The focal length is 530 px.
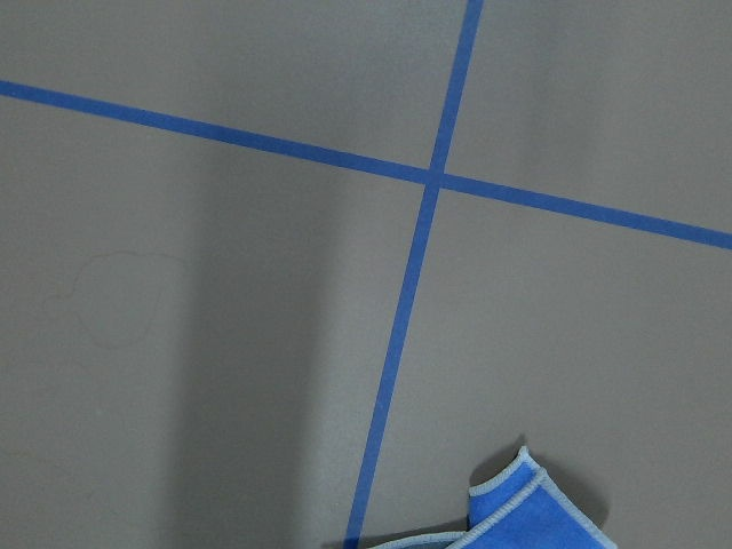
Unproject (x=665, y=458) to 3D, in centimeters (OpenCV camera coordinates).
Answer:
(20.3, 12.6, 35.9)

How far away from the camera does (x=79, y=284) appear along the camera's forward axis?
370mm

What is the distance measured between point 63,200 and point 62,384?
0.13m

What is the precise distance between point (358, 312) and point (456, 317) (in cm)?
6.7

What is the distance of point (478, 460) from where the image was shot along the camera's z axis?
1.199ft

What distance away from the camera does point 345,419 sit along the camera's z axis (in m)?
0.37

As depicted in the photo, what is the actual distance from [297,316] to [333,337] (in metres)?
0.03

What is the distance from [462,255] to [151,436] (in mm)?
253

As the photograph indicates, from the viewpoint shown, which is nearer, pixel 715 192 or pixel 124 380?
pixel 715 192

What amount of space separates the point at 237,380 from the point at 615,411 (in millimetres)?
260

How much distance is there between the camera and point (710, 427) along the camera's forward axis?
0.36 meters

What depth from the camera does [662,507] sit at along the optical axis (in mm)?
361

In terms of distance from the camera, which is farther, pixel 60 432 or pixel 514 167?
pixel 60 432

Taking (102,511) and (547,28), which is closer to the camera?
(547,28)

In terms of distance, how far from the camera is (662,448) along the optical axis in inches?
14.12

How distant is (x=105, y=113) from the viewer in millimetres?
360

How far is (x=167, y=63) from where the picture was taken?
35.6 cm

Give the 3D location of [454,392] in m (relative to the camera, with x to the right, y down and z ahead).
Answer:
(0.060, 0.082, 0.363)

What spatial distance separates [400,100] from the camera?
350 mm

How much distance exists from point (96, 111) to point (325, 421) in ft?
0.87

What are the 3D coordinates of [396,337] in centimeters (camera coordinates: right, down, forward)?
(2.0, 4.5, 36.2)
